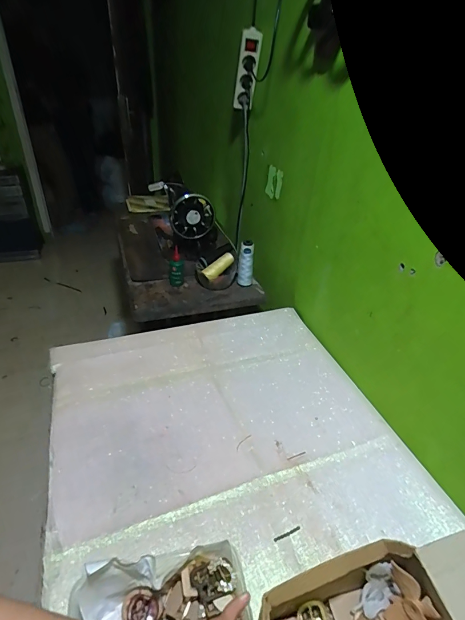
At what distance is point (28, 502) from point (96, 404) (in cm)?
86.4

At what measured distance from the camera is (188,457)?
605 mm

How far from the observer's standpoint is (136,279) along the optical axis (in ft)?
3.472

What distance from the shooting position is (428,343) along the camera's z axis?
571mm

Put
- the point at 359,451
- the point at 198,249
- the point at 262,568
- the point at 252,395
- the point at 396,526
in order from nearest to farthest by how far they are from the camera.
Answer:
1. the point at 262,568
2. the point at 396,526
3. the point at 359,451
4. the point at 252,395
5. the point at 198,249

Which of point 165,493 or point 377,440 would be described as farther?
point 377,440

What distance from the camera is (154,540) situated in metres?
0.504

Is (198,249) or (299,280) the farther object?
(198,249)

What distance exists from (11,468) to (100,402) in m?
0.941

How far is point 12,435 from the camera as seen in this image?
143.6 cm

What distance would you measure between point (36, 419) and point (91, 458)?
109.1 cm

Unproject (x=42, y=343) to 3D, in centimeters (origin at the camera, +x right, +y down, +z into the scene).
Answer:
(-99.3, 17.8, 185.3)

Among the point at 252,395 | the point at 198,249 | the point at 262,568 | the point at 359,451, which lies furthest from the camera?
the point at 198,249

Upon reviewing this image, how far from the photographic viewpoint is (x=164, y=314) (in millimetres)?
950

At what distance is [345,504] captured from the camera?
556mm

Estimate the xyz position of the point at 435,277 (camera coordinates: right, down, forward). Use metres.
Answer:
(0.304, -0.048, 0.530)

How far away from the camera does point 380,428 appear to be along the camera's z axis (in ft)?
2.189

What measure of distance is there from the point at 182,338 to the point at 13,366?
1.295m

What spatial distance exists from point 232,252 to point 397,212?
561mm

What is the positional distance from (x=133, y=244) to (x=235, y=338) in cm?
63.2

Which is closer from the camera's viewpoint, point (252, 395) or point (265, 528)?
point (265, 528)

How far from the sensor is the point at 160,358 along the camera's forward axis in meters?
0.803

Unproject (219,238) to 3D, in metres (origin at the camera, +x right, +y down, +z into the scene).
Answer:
(-0.044, -0.233, 1.151)
